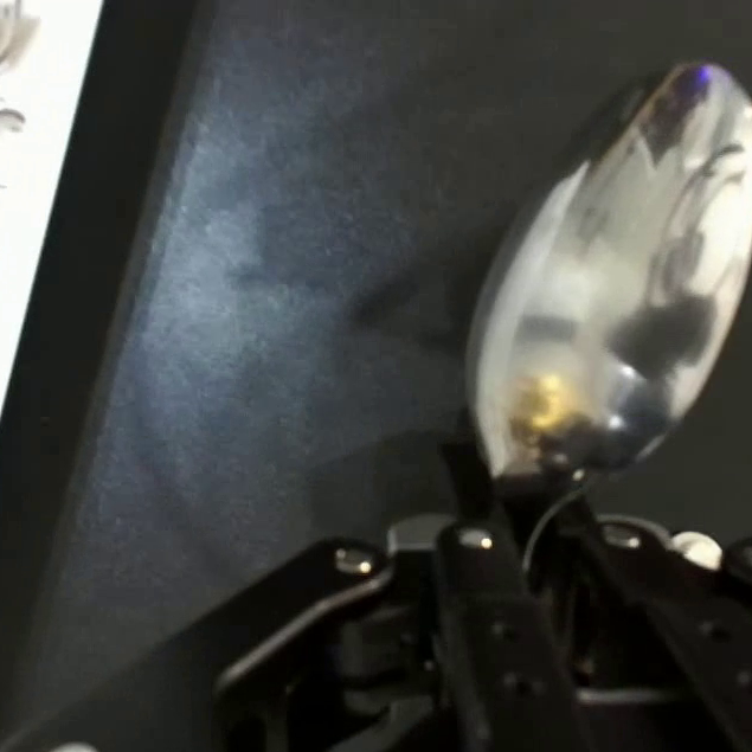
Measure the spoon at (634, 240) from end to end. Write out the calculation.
Real size ~ 7.8 cm
Edge pixels: (532, 485), (708, 64)
Size in the image = sqrt((708 - 532)**2 + (485 - 64)**2) = 456 px
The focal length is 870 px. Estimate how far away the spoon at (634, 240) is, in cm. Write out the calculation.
Distance = focal length * real size / size in the image = 870 * 7.8 / 456 = 14.9 cm
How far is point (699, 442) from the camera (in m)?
0.223
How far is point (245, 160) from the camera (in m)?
0.214
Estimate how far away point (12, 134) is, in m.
0.209
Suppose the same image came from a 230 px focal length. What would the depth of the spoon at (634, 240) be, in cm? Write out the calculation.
Distance = focal length * real size / size in the image = 230 * 7.8 / 456 = 3.9 cm
